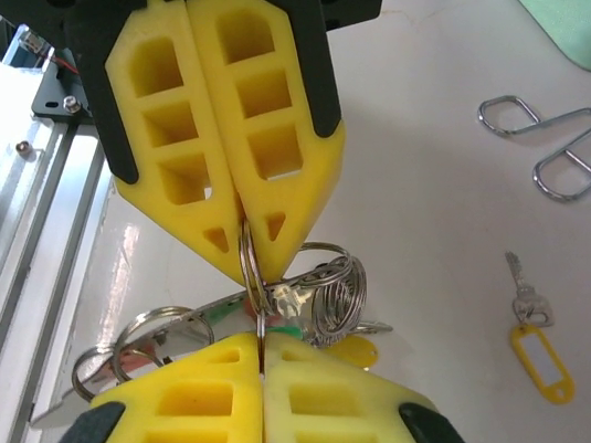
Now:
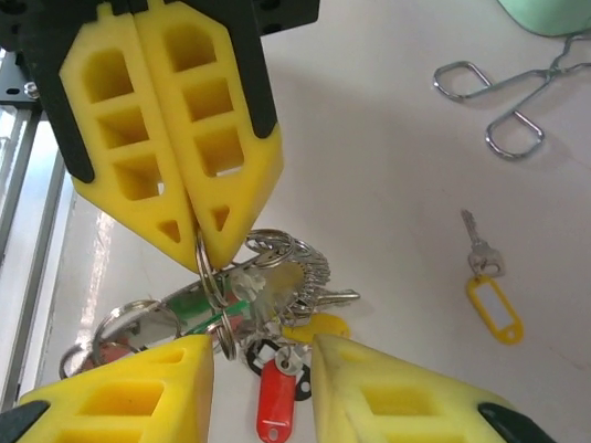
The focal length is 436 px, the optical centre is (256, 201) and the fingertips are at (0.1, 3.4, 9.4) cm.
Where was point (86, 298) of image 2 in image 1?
[106, 317]
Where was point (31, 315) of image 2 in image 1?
[51, 331]
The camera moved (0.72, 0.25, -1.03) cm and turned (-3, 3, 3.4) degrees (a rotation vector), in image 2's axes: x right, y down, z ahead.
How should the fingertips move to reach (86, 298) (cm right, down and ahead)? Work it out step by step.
In image 1: (106, 317)
Lens distortion: small
Corrected for the turn = (106, 317) rotated by (3, -3, -3.4) degrees = (89, 304)
Disparity in y = 304 - 298 = 6 px, too small to triangulate
Depth ≈ 28.9 cm
Right of the camera = (x - centre x) · depth / focal length = (86 - 256) · 28.9 / 436 = -11.3 cm
Down from the camera = (y - centre y) · depth / focal length = (298 - 201) · 28.9 / 436 = 6.4 cm
Offset = (right, down, depth) - fingertips = (-11.3, 6.4, 28.9) - (0.1, 3.4, 9.4) = (-11.4, 3.0, 19.5) cm
Between the fingers? no
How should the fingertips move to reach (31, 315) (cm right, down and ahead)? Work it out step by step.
In image 1: (51, 331)
Lens distortion: small
Corrected for the turn = (51, 331) rotated by (3, -3, -3.4) degrees = (33, 322)
Disparity in y = 322 - 315 = 7 px, too small to triangulate
Depth ≈ 28.4 cm
Right of the camera ≈ -14.8 cm
Down from the camera ≈ 7.5 cm
Offset = (right, down, depth) - fingertips = (-14.8, 7.5, 28.4) - (0.1, 3.4, 9.4) = (-14.9, 4.1, 19.0) cm
Between the fingers? no
